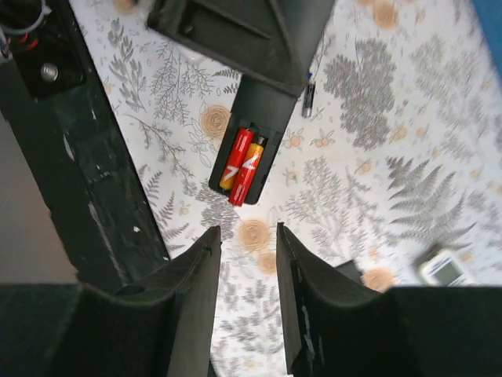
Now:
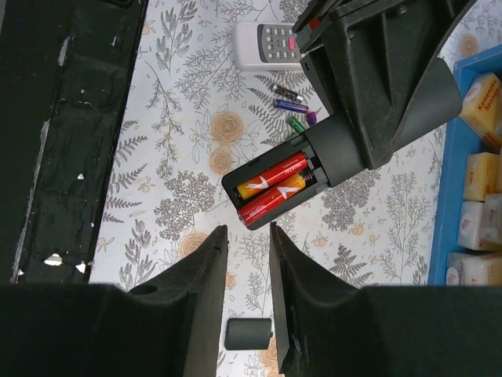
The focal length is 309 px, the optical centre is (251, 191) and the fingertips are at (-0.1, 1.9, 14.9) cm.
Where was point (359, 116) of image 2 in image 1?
[250, 72]
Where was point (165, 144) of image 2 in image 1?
[177, 167]
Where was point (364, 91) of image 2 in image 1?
[237, 51]
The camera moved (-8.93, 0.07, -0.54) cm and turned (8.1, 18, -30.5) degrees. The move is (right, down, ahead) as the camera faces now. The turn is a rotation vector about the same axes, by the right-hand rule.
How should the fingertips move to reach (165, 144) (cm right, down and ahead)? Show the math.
Same point in image 1: (177, 167)
Lens distortion: small
Without the rotation = (177, 167) rotated by (-8.1, -18, 30.5) degrees = (83, 143)
Parallax in x = 83 − 165 = -82 px
Pixels from centre = 83 − 251 = -168 px
Depth = (focal length × move right − pixels from centre × move ahead) ÷ parallax = (309 × (-8.93) − (-168) × (-0.54)) ÷ (-82) = (-2759.37 − 90.72) ÷ (-82) = -2850.09 ÷ (-82) = 34.8 cm
Right of the camera = (x − centre x) × depth ÷ focal length = (165 − 251) × 34.8 ÷ 309 = -9.7 cm
Down from the camera = (y − centre y) × depth ÷ focal length = (144 − 191) × 34.8 ÷ 309 = -5.3 cm
Offset = (right, down, depth) − fingertips = (-9.7, -5.3, 34.8) − (-0.1, 1.9, 14.9) = (-9.6, -7.2, 19.9) cm
Between the fingers? no
